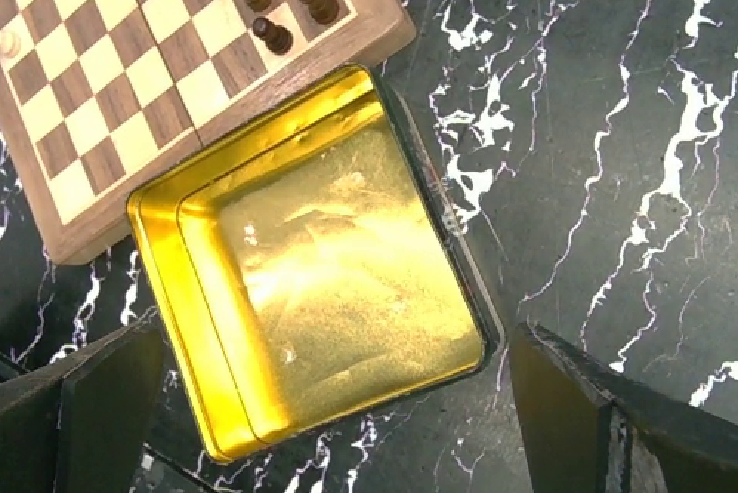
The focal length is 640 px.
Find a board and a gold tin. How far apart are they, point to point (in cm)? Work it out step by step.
Board: pixel (139, 73), depth ≈ 41.2 cm
Gold tin: pixel (314, 276), depth ≈ 39.2 cm
Offset in the image plane ≈ 17.3 cm
Depth offset = 41.2 - 39.2 = 2.0 cm
Total distance = √(offset in the image plane² + depth offset²) = √(17.3² + 2.0²) = 17.4 cm
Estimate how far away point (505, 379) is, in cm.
35.1
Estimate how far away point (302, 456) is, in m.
0.394
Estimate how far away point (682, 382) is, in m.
0.319
